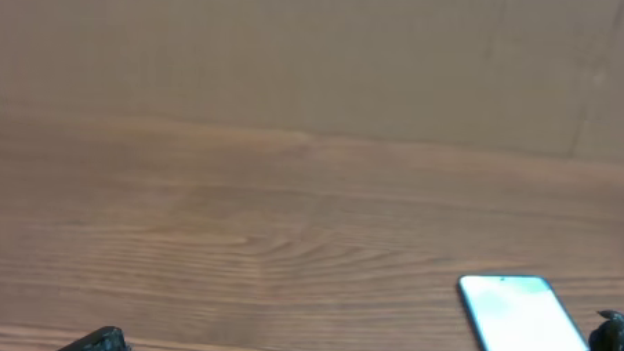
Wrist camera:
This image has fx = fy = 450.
When you look at this photo, can you tell me which of the two, the spot at pixel (6, 286) or the spot at pixel (619, 90), is positioned farther away from the camera that took it?
Answer:
The spot at pixel (619, 90)
When you look at this photo, can you tell me which of the two, the spot at pixel (338, 336) or the spot at pixel (613, 225), is positioned farther away from the camera that took it?
Answer:
The spot at pixel (613, 225)
When you look at this photo, can you tell me which of the two, the spot at pixel (463, 73) or the spot at pixel (64, 307), is positioned farther away from the camera that took it?
Answer:
The spot at pixel (463, 73)
Tell me how far into the scene the spot at pixel (418, 172) sits, measured from the camera.
Answer:
0.53 m
